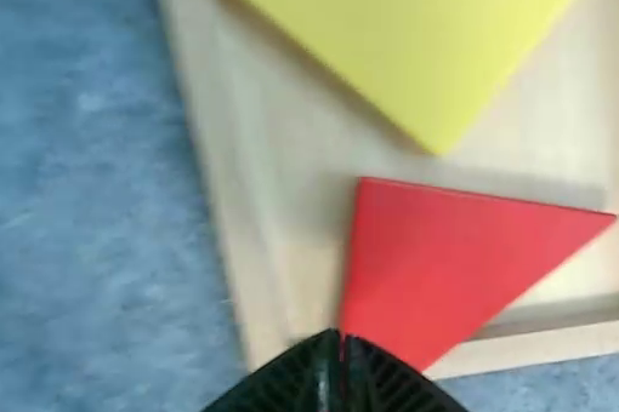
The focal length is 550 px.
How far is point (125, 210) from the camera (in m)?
0.14
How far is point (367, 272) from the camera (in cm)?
14.4
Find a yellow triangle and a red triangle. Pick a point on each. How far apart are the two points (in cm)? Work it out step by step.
Yellow triangle: pixel (425, 27), depth ≈ 12.7 cm
Red triangle: pixel (449, 258), depth ≈ 14.4 cm
Difference across the image ≈ 5.5 cm
Depth difference = 14.4 - 12.7 = 1.7 cm
Straight-line distance = √(difference across the image² + depth difference²) = √(5.5² + 1.7²) = 5.8 cm
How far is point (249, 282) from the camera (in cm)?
14.2
